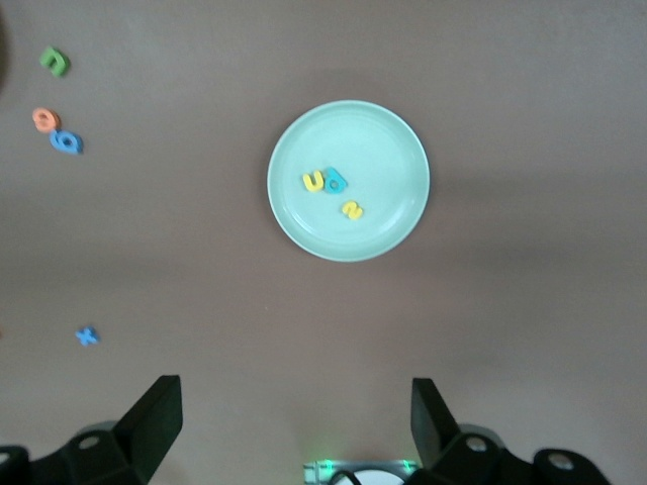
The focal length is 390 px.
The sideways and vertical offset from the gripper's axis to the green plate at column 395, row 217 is 0.10 m to the right and 0.05 m up.
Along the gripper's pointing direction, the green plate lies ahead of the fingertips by 0.35 m.
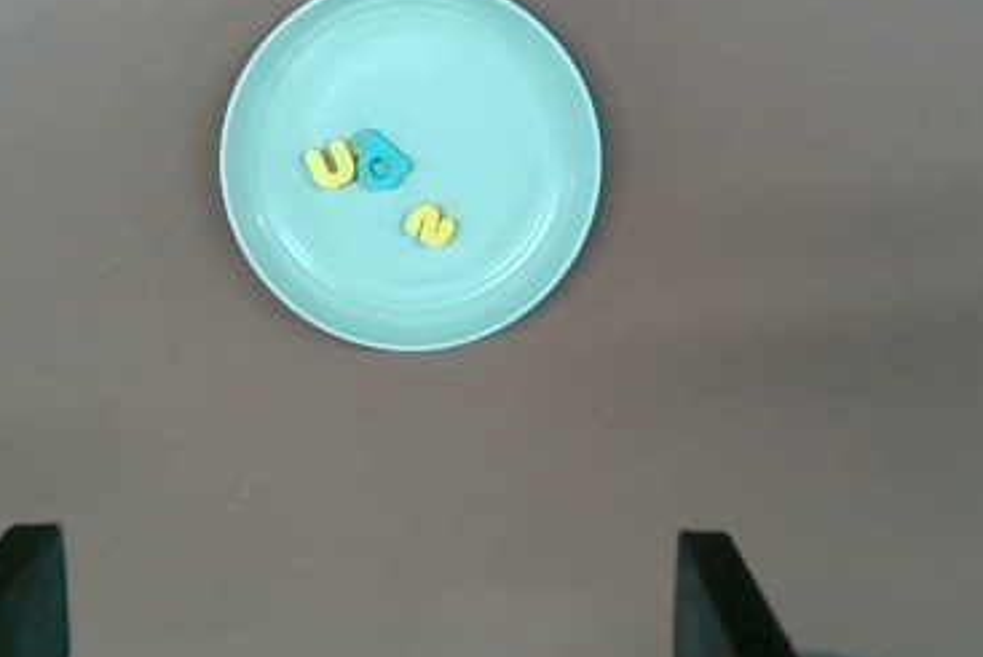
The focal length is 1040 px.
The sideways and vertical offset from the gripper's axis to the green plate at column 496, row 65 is 0.04 m to the right and 0.07 m up.
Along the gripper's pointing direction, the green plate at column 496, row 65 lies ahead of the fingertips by 0.39 m.
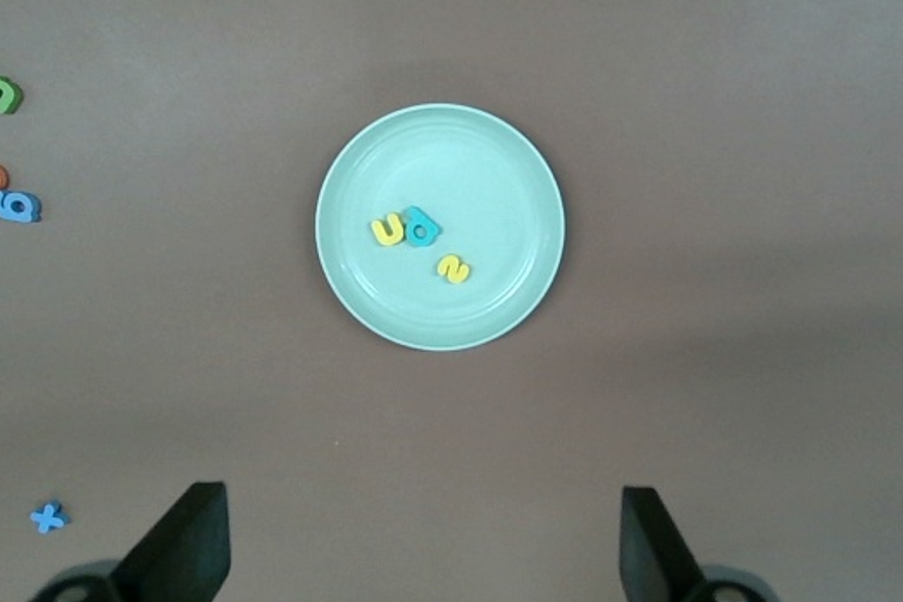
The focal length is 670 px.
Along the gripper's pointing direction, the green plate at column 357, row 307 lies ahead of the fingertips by 0.39 m.
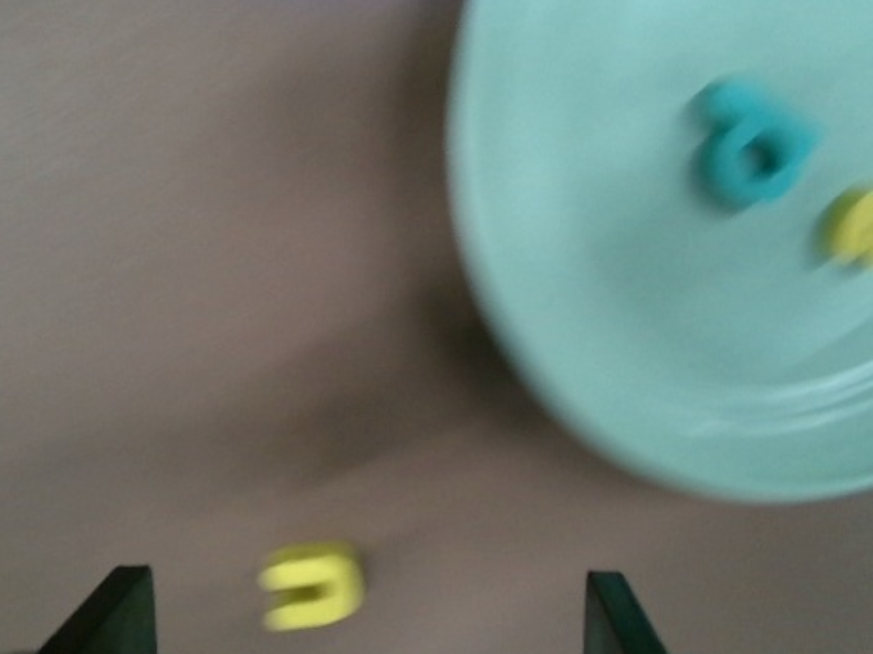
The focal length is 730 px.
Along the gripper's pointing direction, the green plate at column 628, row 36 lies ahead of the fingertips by 0.03 m.
